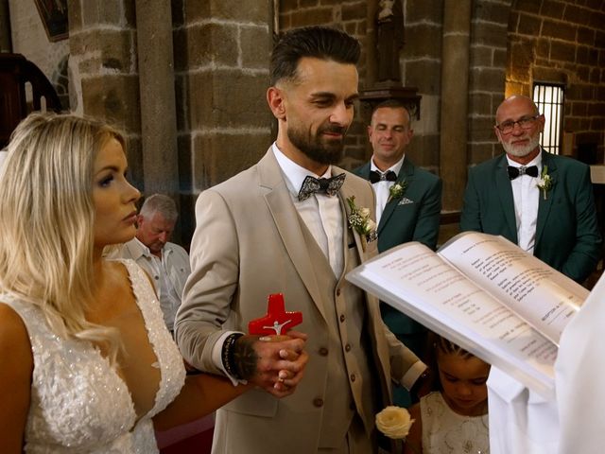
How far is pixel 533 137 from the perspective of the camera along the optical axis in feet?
11.3

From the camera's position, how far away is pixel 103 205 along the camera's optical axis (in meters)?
1.35

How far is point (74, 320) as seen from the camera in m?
1.26

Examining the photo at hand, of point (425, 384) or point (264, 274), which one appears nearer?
point (264, 274)

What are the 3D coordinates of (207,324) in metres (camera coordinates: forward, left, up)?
(1.54, 0.26, -0.27)

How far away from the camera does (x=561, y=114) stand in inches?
407

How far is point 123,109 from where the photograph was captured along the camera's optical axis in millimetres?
3826

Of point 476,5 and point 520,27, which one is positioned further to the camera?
point 520,27

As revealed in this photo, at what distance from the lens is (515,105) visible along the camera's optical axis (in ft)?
11.4

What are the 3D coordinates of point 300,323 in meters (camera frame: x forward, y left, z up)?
(1.57, 0.01, -0.27)

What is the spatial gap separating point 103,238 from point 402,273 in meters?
0.77

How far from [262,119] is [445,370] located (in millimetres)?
2313

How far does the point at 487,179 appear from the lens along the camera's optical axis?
139 inches

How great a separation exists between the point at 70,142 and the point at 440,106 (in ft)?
20.8

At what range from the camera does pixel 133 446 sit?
1.43 metres

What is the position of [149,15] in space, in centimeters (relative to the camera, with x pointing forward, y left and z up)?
(370, 100, 138)

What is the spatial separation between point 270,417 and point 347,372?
26 cm

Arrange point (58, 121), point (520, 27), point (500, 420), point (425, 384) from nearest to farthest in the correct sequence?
point (500, 420)
point (58, 121)
point (425, 384)
point (520, 27)

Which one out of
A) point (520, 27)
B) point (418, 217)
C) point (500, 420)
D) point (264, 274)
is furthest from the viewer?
point (520, 27)

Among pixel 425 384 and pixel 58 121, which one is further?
pixel 425 384

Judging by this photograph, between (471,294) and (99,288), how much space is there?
0.95 meters

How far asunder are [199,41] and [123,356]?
2735mm

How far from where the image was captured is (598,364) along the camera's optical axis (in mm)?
805
